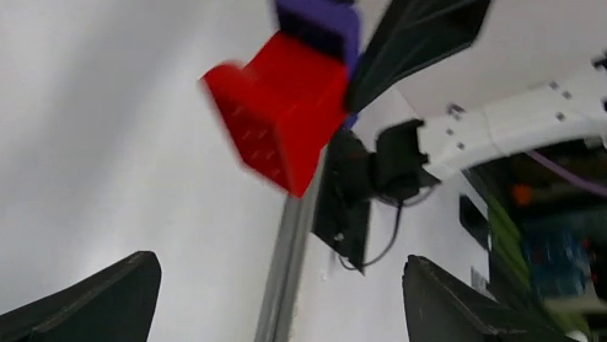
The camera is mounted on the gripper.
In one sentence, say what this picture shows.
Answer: A red toy brick and a blue-purple one are held together by a black gripper above a pale surface, with a white robot arm in the background.
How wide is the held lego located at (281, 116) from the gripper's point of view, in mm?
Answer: 50
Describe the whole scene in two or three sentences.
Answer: A red toy brick and a blue-purple brick are held up by a black gripper over a pale grey surface. Dark gripper fingers reach in from the bottom edge of the view. Behind them are a white robot arm with black parts and some blurry clutter on the right.
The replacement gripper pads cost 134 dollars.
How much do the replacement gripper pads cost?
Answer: 134 dollars
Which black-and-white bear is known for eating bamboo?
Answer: The giant panda
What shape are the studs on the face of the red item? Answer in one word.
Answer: Round
